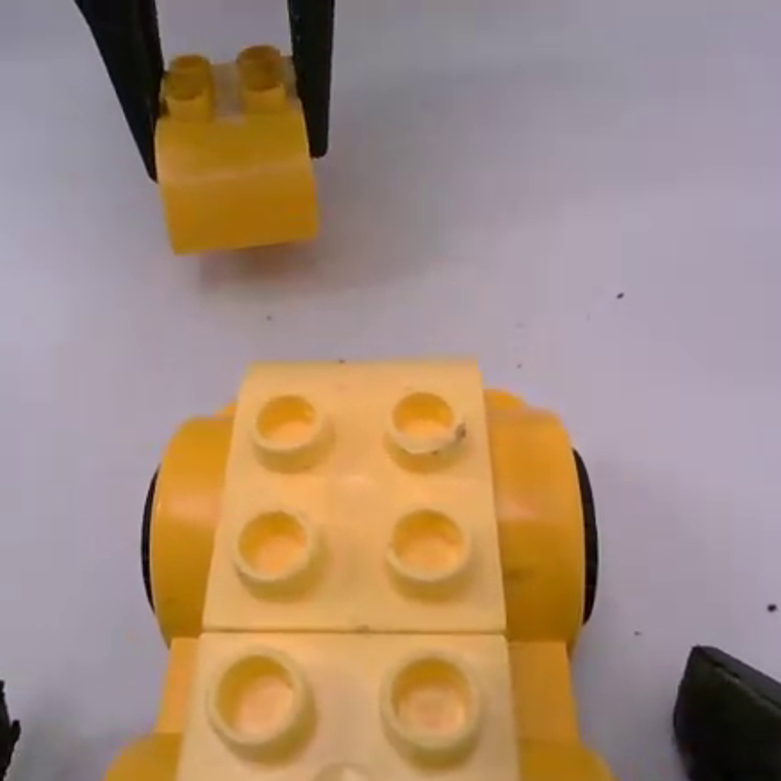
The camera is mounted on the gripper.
Input: If I want the jaws centered on the yellow car seen at (362,598) vertically in the wrist view, how far up or down do I go? (Unit: millimetres)
Output: up 25 mm
Input: How far is the yellow car seen at (362,598) laterally from where the fingertips are? (Unit: millimetres)
Output: right 2 mm
